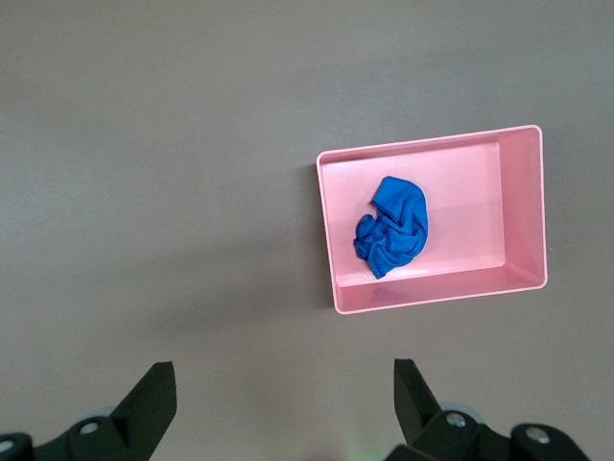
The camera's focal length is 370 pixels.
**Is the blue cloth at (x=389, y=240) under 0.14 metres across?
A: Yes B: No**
A

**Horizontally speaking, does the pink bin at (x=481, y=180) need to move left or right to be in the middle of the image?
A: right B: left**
B

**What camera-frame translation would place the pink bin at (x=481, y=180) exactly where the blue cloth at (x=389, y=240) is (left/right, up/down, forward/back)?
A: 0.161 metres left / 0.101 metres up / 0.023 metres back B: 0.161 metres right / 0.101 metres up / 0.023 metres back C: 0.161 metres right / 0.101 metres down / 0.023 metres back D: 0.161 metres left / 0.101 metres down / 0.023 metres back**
D

